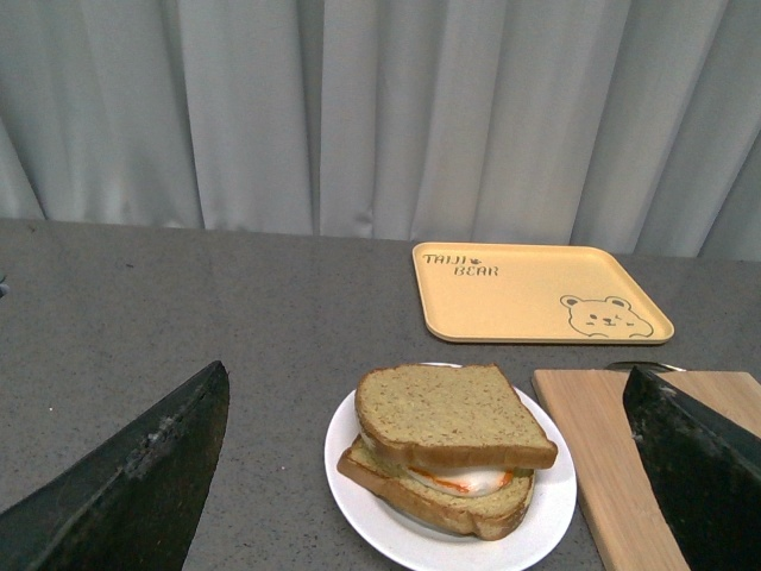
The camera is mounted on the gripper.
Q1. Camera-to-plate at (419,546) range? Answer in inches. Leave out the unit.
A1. 12.7

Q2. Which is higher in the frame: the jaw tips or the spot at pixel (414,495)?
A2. the jaw tips

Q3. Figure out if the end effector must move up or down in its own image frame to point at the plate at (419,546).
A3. down

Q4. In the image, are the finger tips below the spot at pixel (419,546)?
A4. no

